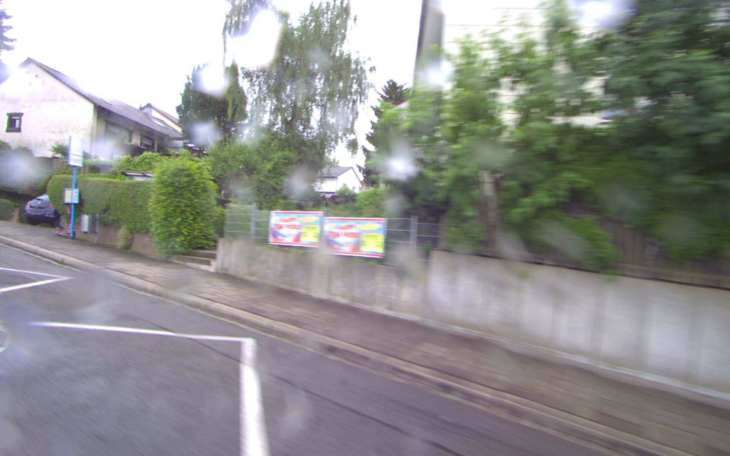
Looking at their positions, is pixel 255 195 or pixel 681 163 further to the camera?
pixel 255 195

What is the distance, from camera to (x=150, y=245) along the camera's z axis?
35.1 feet

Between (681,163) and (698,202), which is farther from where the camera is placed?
(698,202)

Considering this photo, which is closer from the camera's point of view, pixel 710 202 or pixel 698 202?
pixel 710 202

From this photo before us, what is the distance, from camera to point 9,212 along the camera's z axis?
18.8m

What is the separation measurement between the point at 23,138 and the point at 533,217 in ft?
102

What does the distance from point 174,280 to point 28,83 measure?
85.8 feet

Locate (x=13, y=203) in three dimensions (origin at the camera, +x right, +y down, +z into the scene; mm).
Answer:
(-18440, -1769, 19592)

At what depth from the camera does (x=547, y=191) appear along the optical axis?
5283mm

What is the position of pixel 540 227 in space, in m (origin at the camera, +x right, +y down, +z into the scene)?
(2.44, -0.15, 5.26)

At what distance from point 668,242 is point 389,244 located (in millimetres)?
4057

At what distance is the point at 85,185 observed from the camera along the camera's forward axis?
1219 centimetres

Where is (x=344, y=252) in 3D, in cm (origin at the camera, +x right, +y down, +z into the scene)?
(-44, 28, 731)

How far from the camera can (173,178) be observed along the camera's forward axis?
1012cm

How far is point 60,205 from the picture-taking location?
12.5 metres

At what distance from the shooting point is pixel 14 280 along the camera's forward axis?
6530 millimetres

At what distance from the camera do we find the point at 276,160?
1579 centimetres

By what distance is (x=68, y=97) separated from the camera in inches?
923

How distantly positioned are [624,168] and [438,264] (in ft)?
9.30

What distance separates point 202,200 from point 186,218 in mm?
671

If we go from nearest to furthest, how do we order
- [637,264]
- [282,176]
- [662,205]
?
[662,205] → [637,264] → [282,176]

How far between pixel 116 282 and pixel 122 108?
87.7ft

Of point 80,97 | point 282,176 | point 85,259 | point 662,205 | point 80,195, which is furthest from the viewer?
point 80,97
